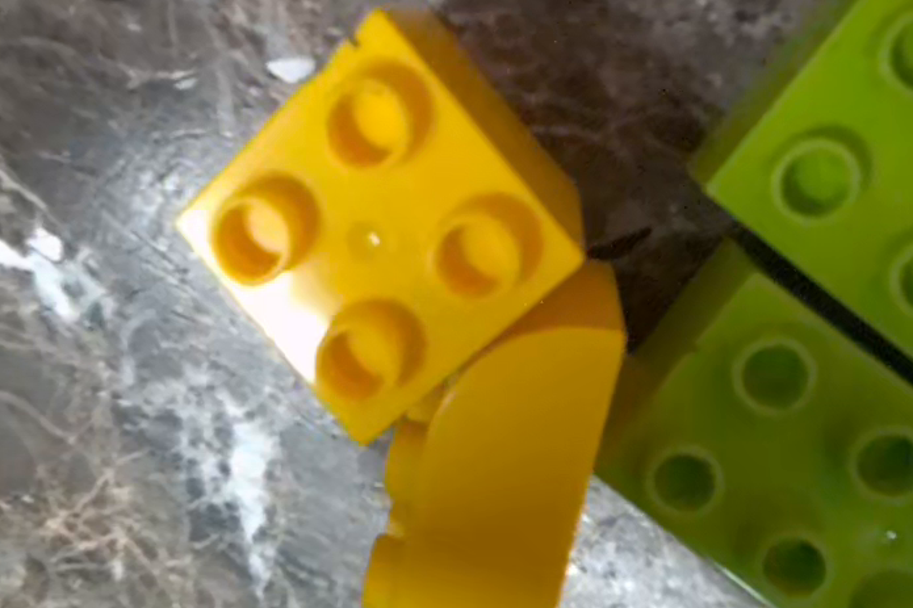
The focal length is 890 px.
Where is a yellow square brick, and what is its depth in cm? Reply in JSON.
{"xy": [385, 229], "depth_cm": 9.1}
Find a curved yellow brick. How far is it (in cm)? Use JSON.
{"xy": [490, 458], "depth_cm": 10.2}
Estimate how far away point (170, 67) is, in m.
0.132
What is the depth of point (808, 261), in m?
0.101
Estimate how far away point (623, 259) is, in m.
0.125
